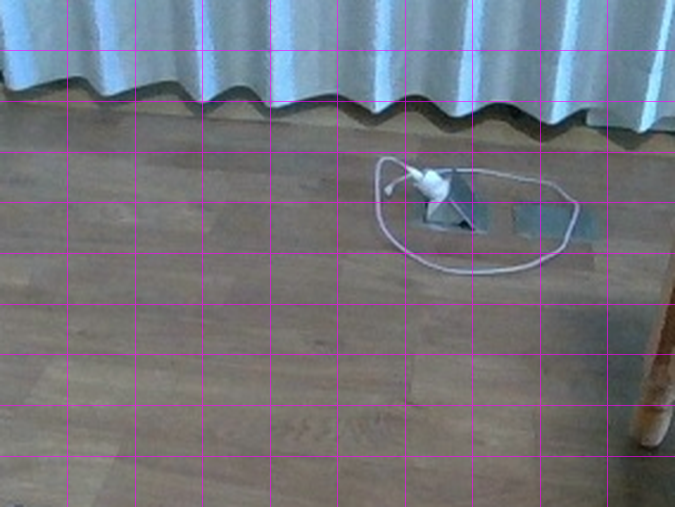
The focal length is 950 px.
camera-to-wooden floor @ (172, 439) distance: 3 feet
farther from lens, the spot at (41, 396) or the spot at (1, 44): The spot at (1, 44)
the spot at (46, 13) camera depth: 6 feet
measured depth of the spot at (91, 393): 3 feet
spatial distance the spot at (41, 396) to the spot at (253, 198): 2 feet
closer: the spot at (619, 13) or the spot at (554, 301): The spot at (554, 301)
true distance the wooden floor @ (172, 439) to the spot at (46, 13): 4 feet
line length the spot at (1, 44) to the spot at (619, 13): 4 feet
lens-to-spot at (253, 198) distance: 5 feet
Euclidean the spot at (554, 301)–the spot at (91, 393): 2 feet
